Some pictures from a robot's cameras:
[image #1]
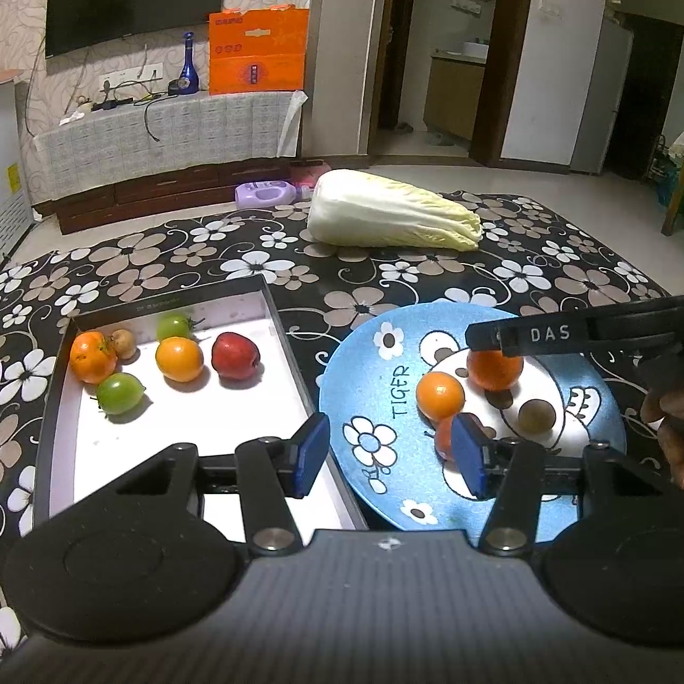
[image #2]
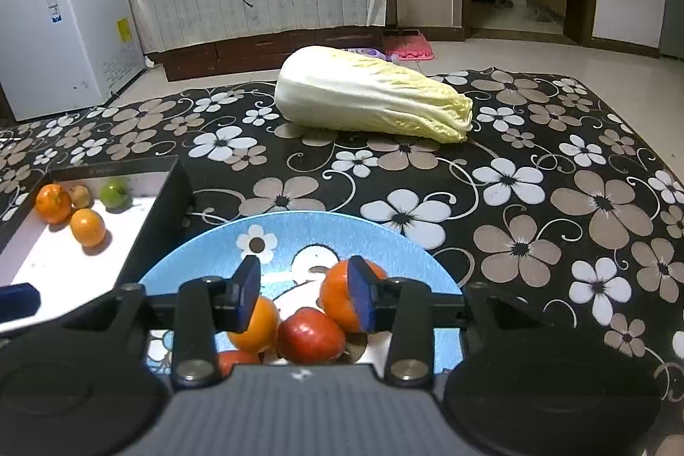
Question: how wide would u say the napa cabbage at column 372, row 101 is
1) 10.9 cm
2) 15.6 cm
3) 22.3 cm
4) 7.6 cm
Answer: 4

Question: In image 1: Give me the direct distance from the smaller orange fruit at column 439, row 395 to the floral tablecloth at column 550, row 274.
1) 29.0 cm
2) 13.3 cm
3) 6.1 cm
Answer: 1

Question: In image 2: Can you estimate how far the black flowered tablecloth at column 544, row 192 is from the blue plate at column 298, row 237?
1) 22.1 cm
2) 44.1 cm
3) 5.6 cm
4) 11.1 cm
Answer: 1

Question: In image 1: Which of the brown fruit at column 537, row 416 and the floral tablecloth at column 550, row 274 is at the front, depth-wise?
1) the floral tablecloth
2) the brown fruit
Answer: 2

